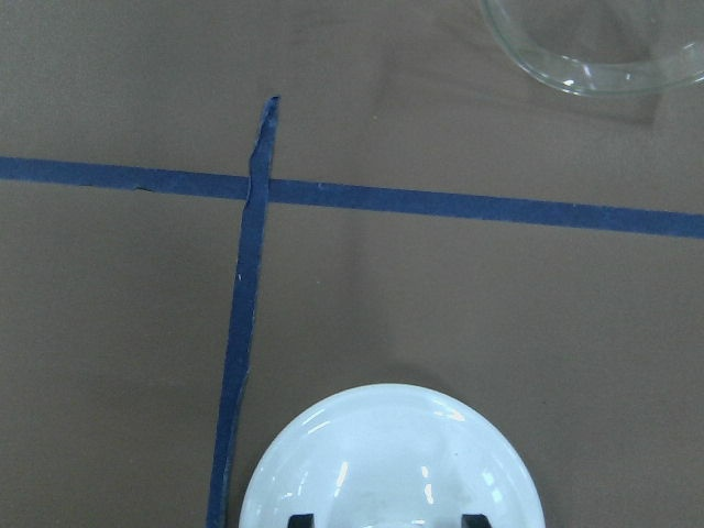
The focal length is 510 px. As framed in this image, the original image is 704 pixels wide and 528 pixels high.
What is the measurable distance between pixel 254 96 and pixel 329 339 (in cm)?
10.7

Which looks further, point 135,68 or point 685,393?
point 135,68

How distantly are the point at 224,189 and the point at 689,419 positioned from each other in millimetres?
205

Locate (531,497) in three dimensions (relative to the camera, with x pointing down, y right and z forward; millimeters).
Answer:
(87, 67, 191)

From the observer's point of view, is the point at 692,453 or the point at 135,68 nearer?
the point at 692,453

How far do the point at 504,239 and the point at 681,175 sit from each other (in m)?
0.08

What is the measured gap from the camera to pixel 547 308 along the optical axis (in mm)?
203

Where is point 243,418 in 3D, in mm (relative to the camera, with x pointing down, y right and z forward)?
(60, -43, 201)

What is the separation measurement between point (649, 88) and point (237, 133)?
17.3cm

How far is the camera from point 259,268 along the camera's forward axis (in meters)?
0.21

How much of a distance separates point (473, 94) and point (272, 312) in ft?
0.40

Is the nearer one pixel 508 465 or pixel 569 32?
pixel 508 465

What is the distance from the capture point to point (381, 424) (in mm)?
193

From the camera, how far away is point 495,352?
0.20m

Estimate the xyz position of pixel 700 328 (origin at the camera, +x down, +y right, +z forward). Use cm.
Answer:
(2.4, 13.7, 20.0)

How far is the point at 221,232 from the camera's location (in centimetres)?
21.0

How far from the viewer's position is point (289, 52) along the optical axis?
0.713ft

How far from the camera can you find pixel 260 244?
0.21 meters

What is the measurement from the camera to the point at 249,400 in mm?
202

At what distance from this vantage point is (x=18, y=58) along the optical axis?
0.725ft

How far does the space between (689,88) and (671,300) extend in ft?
0.29
